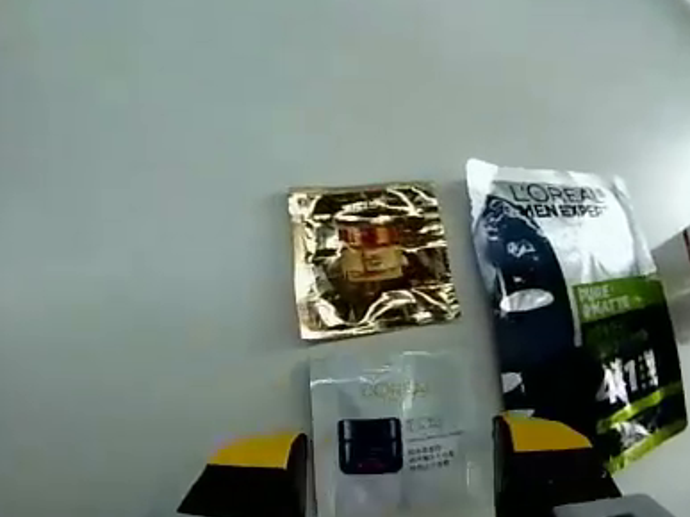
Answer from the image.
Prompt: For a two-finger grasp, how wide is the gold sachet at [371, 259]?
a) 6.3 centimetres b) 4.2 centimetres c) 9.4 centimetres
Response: a)

